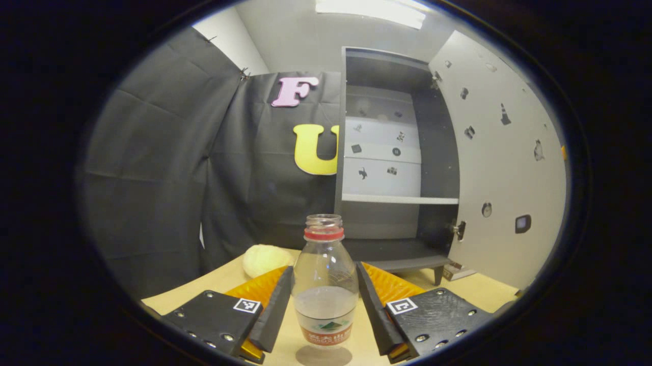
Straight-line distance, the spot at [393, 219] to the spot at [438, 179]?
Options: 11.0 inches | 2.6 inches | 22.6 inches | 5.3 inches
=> 11.0 inches
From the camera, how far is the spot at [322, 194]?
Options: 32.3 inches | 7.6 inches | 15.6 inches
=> 32.3 inches
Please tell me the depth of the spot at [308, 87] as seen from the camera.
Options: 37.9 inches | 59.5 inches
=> 37.9 inches
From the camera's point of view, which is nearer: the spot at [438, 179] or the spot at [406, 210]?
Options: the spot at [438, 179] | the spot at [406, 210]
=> the spot at [438, 179]
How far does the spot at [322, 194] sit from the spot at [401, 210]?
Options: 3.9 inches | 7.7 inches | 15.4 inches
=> 15.4 inches
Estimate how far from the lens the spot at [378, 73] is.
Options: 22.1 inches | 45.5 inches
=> 22.1 inches
